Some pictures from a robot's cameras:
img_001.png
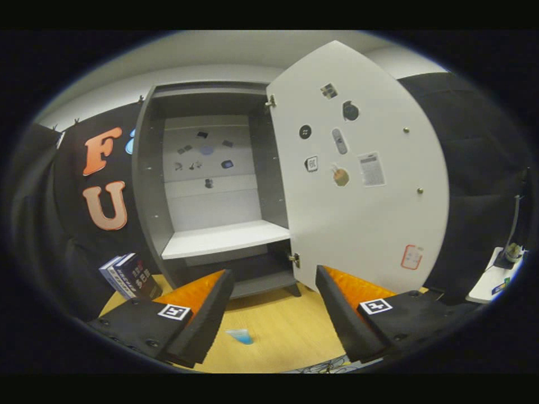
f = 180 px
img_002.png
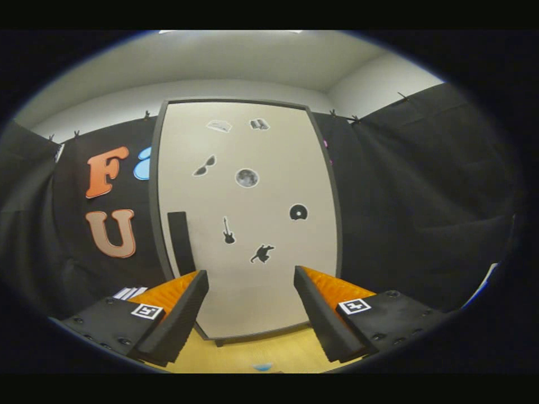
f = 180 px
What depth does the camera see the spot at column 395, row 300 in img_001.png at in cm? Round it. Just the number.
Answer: 7
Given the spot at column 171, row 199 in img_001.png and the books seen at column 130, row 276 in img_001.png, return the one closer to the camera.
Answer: books seen at column 130, row 276 in img_001.png
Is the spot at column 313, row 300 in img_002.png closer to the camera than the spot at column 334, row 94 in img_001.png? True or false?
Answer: true
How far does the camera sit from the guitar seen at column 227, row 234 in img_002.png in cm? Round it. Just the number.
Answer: 30
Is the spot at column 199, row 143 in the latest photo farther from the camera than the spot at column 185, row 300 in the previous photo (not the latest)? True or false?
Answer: true
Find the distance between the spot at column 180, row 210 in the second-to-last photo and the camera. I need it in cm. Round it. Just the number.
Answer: 66
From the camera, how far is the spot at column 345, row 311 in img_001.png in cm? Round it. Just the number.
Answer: 7
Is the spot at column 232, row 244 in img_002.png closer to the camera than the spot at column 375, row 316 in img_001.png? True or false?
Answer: false
